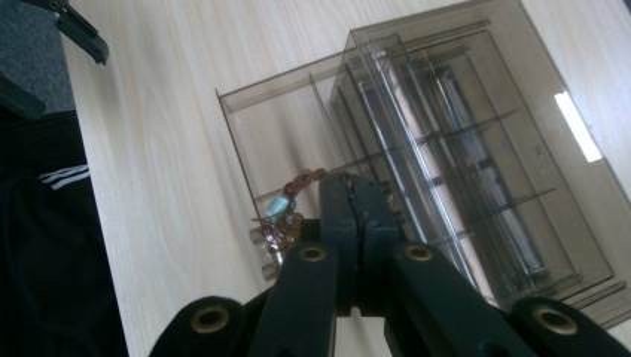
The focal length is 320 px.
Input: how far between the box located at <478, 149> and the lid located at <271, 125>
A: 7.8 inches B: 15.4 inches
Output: A
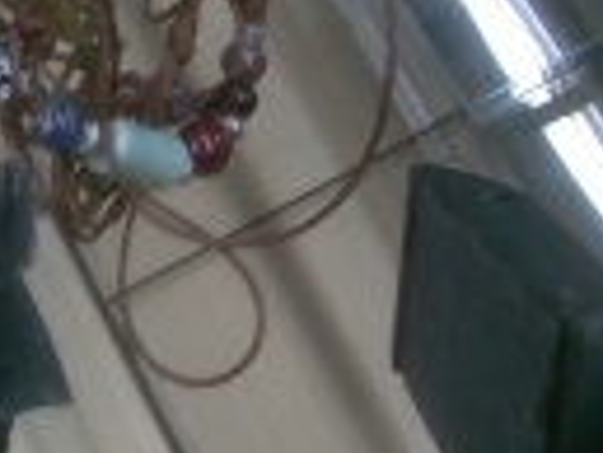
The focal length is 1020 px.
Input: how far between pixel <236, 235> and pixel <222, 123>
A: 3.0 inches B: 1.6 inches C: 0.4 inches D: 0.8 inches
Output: A
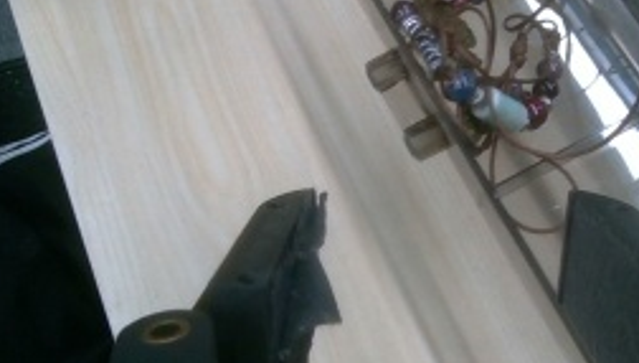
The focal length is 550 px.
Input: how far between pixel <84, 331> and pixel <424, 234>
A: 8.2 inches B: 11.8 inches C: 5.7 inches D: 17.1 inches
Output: A
